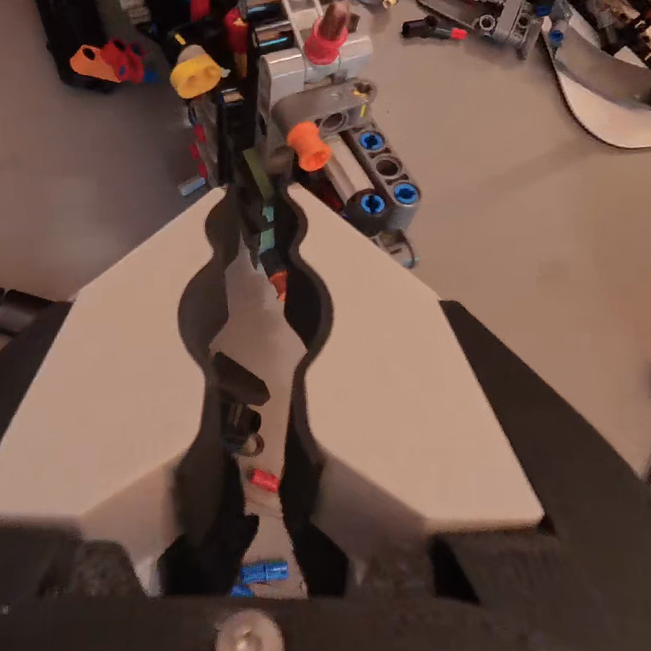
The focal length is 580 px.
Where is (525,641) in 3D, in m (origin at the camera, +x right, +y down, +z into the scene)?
(0.016, 0.026, 0.057)

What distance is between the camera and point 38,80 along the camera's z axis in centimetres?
21.0

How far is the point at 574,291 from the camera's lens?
27.3cm

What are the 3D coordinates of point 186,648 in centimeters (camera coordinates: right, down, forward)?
(-1.2, 2.6, 5.3)

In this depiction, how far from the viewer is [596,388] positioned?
10.51 inches

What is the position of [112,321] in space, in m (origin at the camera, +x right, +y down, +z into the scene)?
(-0.033, -0.002, 0.087)

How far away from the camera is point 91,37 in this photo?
205 millimetres

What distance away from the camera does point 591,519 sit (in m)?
0.072

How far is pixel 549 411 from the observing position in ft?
0.272

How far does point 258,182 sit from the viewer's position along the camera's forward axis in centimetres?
13.4

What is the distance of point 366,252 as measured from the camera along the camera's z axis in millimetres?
107

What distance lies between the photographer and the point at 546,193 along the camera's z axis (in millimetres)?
279
